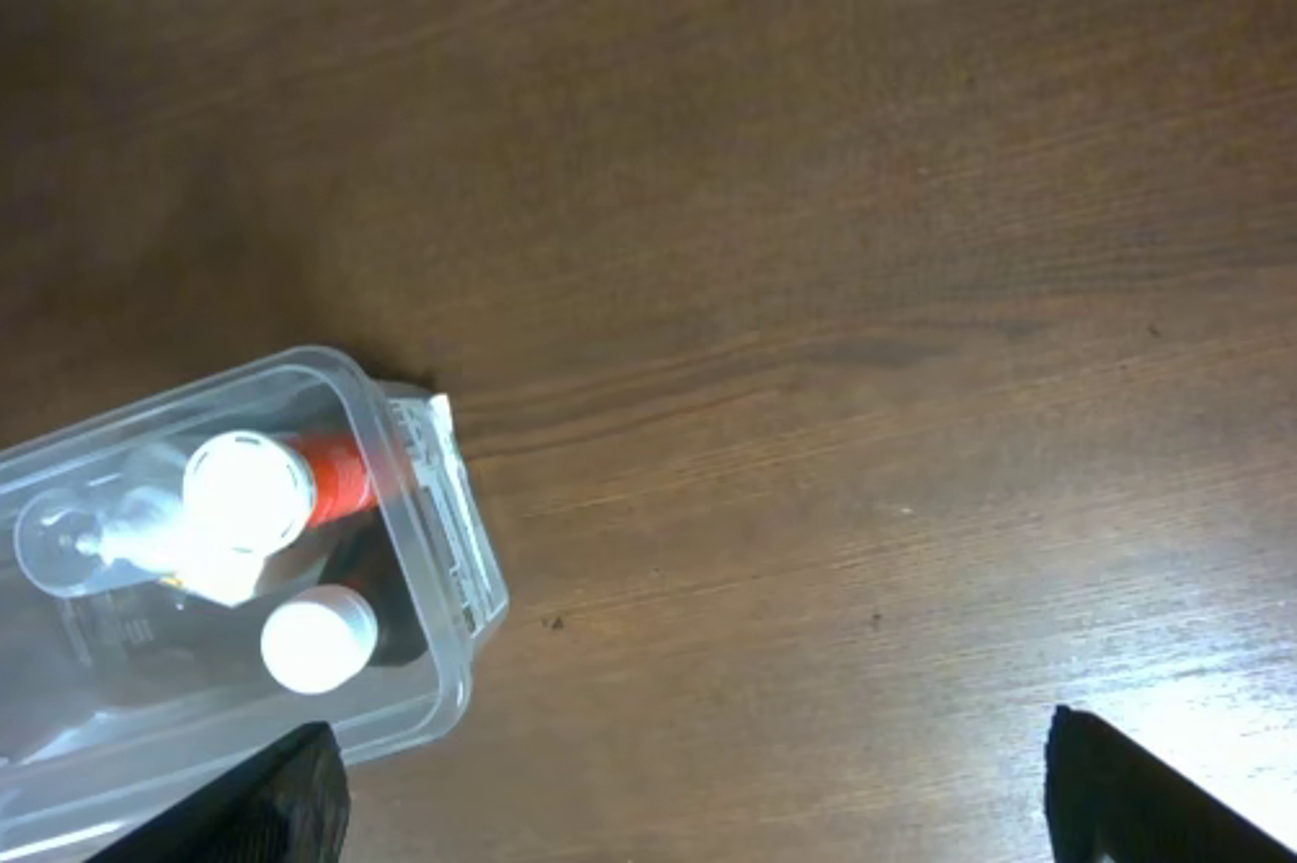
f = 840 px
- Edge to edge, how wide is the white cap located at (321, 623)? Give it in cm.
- Somewhere near 3.5cm.
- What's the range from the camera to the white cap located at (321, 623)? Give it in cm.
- Approximately 25.3cm.
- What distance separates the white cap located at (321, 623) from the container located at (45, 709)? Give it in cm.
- Roughly 24.6cm.
